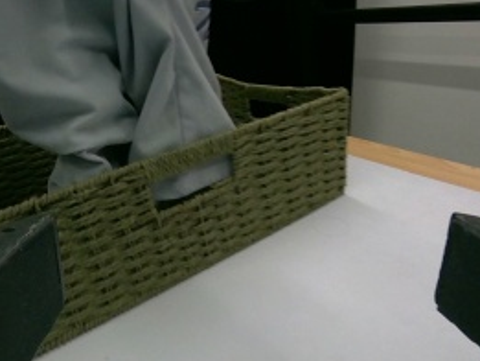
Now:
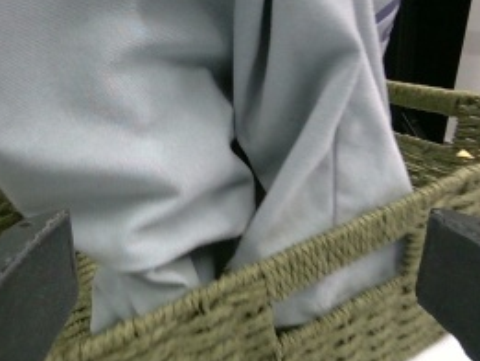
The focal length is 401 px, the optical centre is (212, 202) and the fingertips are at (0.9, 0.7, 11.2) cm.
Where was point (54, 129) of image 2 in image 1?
[32, 76]
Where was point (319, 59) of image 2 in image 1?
[157, 45]
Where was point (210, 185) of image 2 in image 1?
[112, 111]
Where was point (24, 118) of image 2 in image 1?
[18, 70]
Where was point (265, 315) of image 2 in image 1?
[146, 191]
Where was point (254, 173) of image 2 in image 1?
[136, 109]
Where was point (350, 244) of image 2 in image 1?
[191, 154]
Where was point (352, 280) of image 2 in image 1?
[197, 178]
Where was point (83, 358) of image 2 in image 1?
[48, 200]
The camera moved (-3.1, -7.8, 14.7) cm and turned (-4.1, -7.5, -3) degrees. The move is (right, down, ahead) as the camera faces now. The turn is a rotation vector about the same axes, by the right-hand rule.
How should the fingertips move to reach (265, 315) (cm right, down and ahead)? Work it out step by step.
In image 1: (146, 191)
Lens distortion: small
Without the rotation = (146, 191) rotated by (4.1, 7.5, 3) degrees = (200, 160)
Parallax in y = 160 - 315 = -155 px
Pixels from centre = 160 - 202 = -42 px
Depth = (focal length * move down - pixels from centre * move ahead) / parallax = (401 * (-7.8) - (-42) * 14.7) / (-155) = (-3127.8 - (-617.4)) / (-155) = -2510.4 / (-155) = 16.2 cm
Right of the camera = (x - centre x) * depth / focal length = (265 - 212) * 16.2 / 401 = 2.1 cm
Down from the camera = (y - centre y) * depth / focal length = (315 - 202) * 16.2 / 401 = 4.6 cm
From the fingertips = (right, down, depth) - fingertips = (2.1, 4.6, 16.2) - (0.9, 0.7, 11.2) = (1.2, 3.9, 5.0) cm
Between the fingers? no
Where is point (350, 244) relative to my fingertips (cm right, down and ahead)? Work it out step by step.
In image 1: (191, 154)
Lens distortion: small
Without the rotation = (191, 154) rotated by (4.1, 7.5, 3) degrees = (247, 125)
Parallax in y = 125 - 244 = -119 px
Pixels from centre = 125 - 202 = -77 px
Depth = (focal length * move down - pixels from centre * move ahead) / parallax = (401 * (-7.8) - (-77) * 14.7) / (-119) = (-3127.8 - (-1131.9)) / (-119) = -1995.9 / (-119) = 16.8 cm
Right of the camera = (x - centre x) * depth / focal length = (350 - 212) * 16.8 / 401 = 5.8 cm
Down from the camera = (y - centre y) * depth / focal length = (244 - 202) * 16.8 / 401 = 1.8 cm
From the fingertips = (right, down, depth) - fingertips = (5.8, 1.8, 16.8) - (0.9, 0.7, 11.2) = (4.9, 1.1, 5.6) cm
Between the fingers? no
